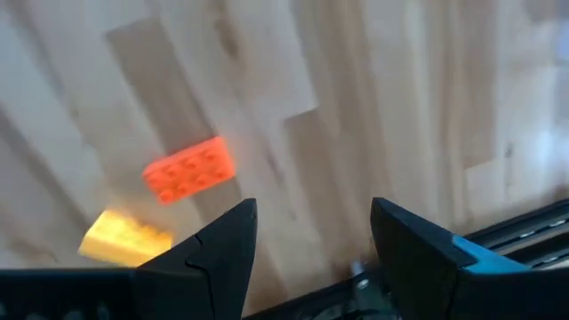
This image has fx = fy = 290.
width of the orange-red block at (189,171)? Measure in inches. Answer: 1.4 inches
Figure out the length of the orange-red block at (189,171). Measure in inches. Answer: 2.7 inches
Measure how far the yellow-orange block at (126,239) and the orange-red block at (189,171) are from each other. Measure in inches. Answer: 3.3 inches
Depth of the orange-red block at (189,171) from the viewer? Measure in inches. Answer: 8.8 inches
